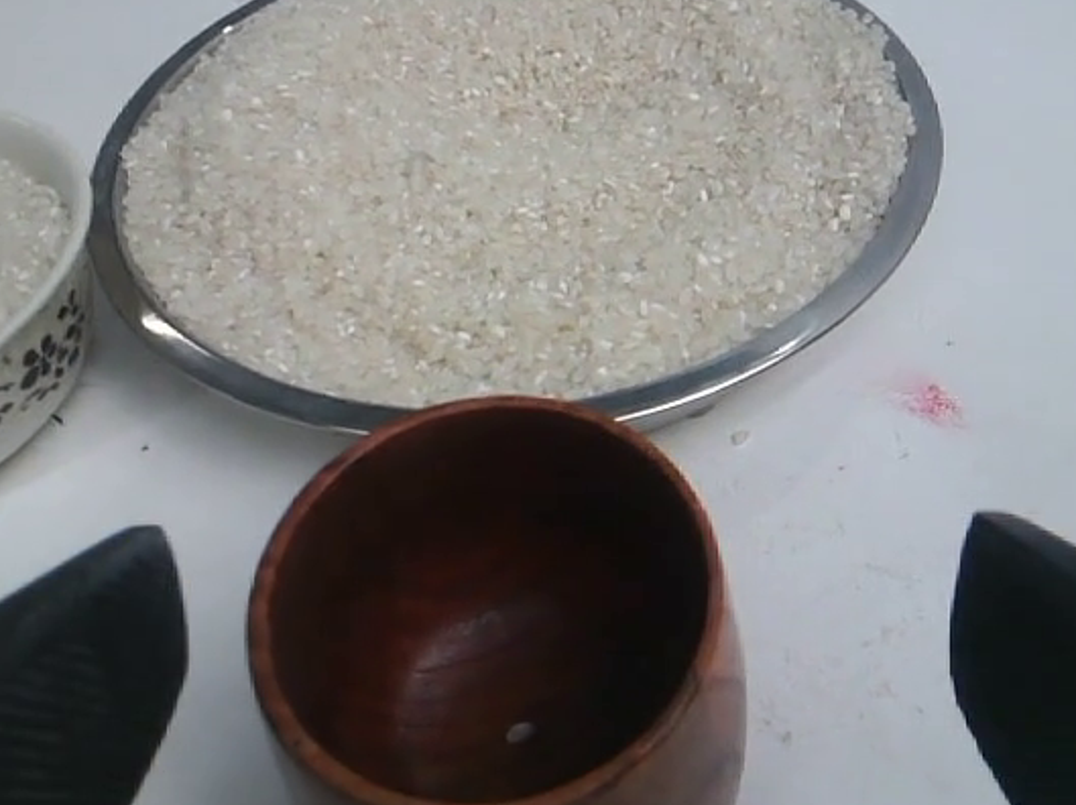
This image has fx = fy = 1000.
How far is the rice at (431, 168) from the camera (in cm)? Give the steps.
True size ≈ 21.0 cm
Opposite edges: (129, 184), (905, 144)
Size in the image = √((905 - 129)² + (184 - 144)²) = 777 px
Distance = focal length × true size / size in the image = 1000 × 21.0 / 777 = 27.0 cm
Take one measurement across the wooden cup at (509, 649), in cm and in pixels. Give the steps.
True size ≈ 6.6 cm
Opposite edges: (249, 649), (739, 649)
Size in the image = 739 - 249 = 490 px
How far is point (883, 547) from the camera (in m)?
0.226
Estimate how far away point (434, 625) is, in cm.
18.8
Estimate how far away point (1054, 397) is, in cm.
25.0
